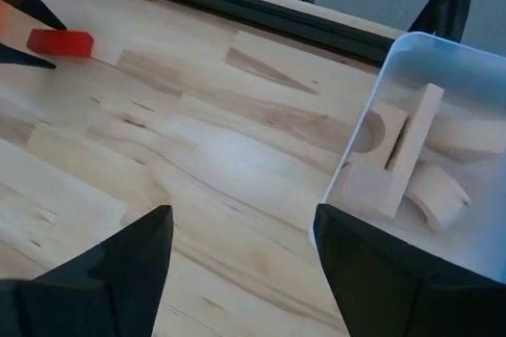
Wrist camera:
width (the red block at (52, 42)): 3 centimetres.
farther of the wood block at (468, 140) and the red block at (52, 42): The red block.
